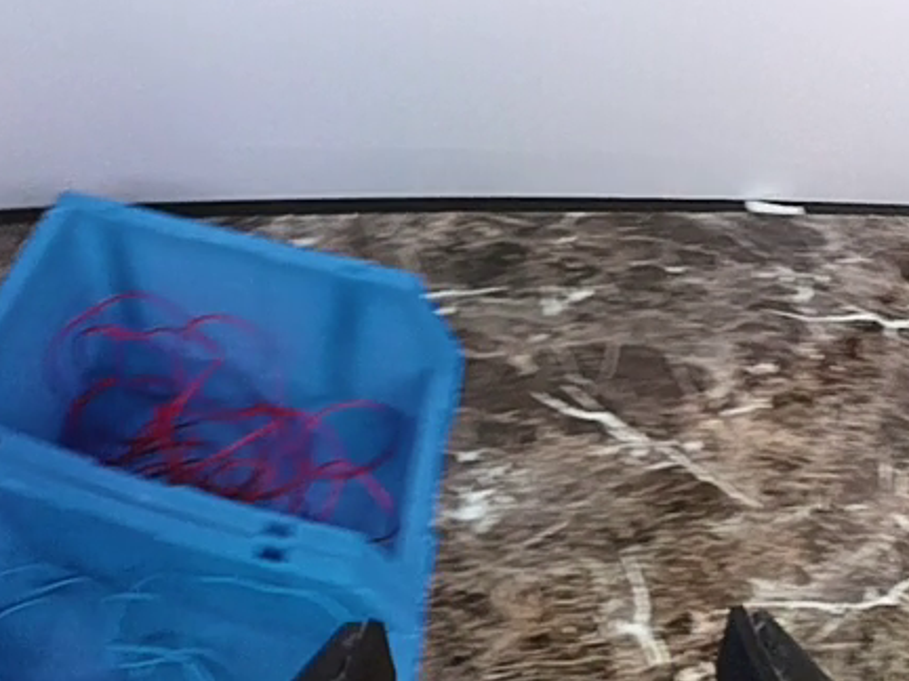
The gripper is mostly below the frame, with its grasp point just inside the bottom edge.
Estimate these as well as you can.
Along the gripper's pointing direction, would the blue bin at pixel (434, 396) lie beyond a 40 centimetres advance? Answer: No.
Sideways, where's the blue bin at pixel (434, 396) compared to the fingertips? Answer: 6.1 centimetres to the left.
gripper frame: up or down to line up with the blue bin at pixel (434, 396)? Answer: Down.
